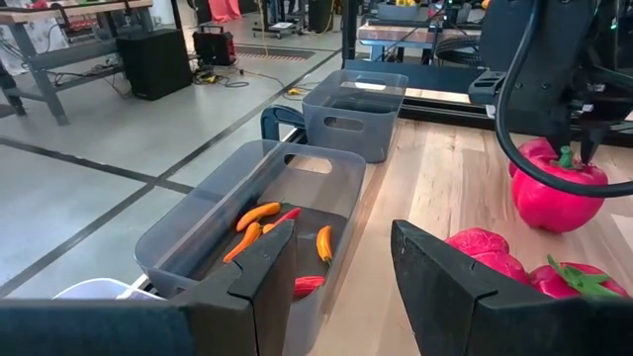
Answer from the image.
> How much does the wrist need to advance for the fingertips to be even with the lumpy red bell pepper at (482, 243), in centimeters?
Roughly 12.6 cm ahead of the tips.
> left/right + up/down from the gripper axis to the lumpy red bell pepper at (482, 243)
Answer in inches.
To line the gripper up with the lumpy red bell pepper at (482, 243) in its own frame, it should move 4.7 in to the right and 3.1 in down.
